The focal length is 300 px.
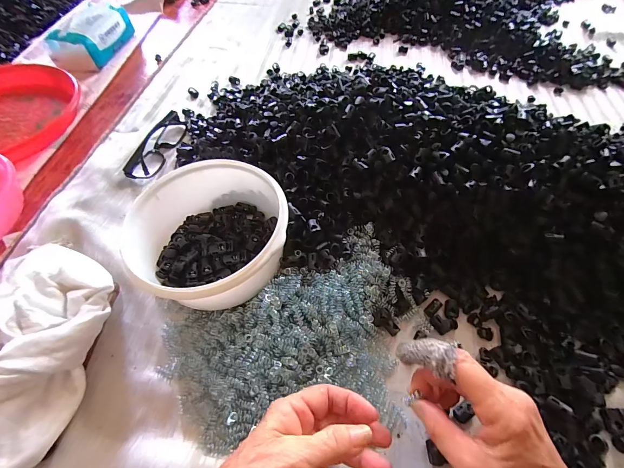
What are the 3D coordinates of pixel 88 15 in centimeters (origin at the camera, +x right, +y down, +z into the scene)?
(-43.1, -42.2, 58.8)

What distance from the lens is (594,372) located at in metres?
0.281

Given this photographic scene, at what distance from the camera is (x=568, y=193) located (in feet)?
1.061

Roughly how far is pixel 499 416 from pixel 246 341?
0.211m

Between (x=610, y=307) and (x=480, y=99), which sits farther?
(x=480, y=99)

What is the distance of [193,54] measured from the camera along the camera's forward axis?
632 millimetres

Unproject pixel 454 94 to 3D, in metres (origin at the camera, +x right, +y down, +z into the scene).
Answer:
(0.183, -0.179, 0.392)

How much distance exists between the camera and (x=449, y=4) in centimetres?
63.4

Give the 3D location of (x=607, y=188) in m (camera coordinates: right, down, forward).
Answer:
(0.308, -0.048, 0.318)

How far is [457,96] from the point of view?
0.388 metres

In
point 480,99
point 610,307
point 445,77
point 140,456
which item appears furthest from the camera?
point 445,77

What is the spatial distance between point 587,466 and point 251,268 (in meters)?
0.329

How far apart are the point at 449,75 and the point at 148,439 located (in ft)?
2.277

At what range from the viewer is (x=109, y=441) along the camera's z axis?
10.55 inches

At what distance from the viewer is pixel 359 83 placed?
39.2 cm

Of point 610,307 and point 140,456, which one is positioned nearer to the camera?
point 140,456

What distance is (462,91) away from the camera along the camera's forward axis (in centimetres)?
39.8

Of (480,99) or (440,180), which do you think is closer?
(440,180)

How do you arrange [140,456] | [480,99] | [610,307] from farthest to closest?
1. [480,99]
2. [610,307]
3. [140,456]

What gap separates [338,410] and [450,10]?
766 millimetres

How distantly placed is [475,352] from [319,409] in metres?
0.177

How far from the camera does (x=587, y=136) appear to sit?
1.147ft

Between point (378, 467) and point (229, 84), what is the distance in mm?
601
